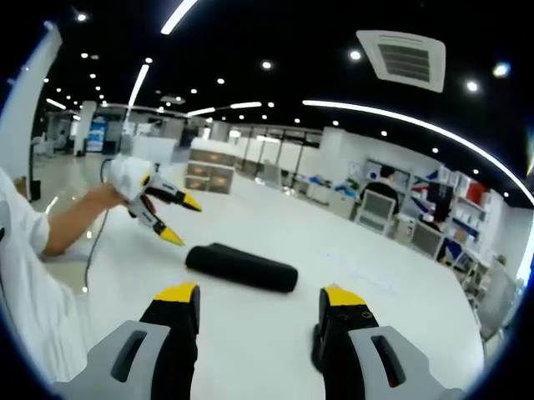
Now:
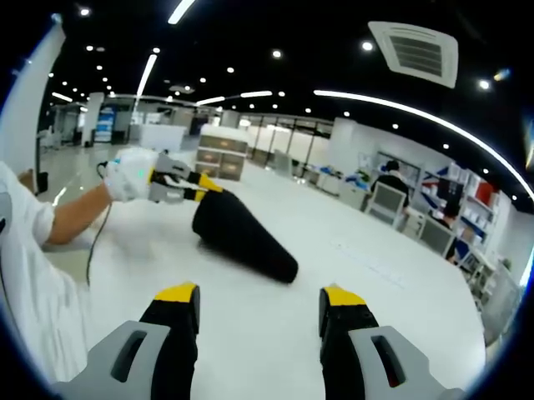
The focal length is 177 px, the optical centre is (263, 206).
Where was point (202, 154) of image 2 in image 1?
[192, 168]
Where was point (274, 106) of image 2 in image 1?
[264, 116]
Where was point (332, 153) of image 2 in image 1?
[321, 162]
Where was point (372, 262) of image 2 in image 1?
[360, 270]
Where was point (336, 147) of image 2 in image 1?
[325, 156]
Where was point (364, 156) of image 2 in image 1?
[353, 164]
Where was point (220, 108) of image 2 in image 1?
[210, 119]
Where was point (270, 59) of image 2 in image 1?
[260, 70]
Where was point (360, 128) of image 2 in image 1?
[348, 137]
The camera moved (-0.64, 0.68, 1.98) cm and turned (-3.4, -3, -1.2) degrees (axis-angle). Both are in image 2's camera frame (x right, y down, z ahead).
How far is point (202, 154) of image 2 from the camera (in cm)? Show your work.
Match in image 1: (192, 168)
Lens distortion: small
Corrected for the turn = (192, 168) rotated by (3.4, 3, 1.2) degrees = (203, 156)
Disparity in y = 156 - 154 = 2 px, too small to triangulate
Depth by eye ≈ 73.9 cm
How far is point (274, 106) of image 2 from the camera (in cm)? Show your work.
Match in image 1: (264, 116)
Lens distortion: too large to triangulate
Depth by eye ≈ 517.7 cm
